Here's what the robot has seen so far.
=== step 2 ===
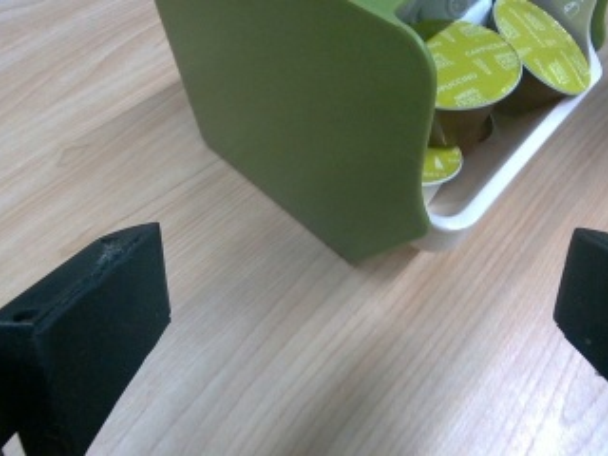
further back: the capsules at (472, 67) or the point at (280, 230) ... the point at (280, 230)
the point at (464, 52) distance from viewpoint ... 15.2 centimetres
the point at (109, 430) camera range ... 17.1 centimetres
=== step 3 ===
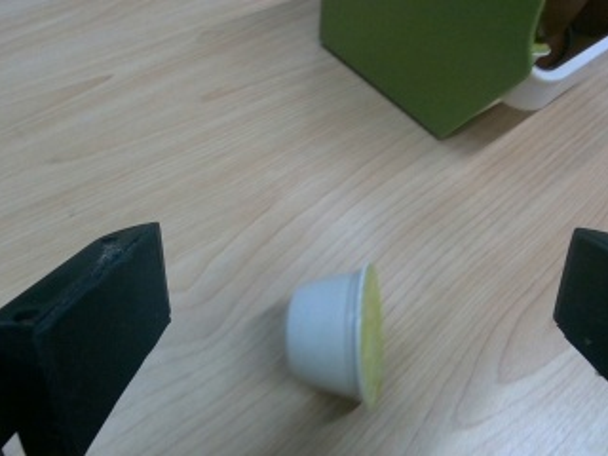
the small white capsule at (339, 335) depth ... 13.6 centimetres
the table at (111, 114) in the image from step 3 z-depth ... 25.0 centimetres
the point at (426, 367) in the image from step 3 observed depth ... 17.2 centimetres
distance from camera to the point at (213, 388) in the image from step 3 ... 16.6 centimetres
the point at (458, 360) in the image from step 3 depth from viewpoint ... 17.4 centimetres
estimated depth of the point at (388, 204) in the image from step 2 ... 14.3 centimetres
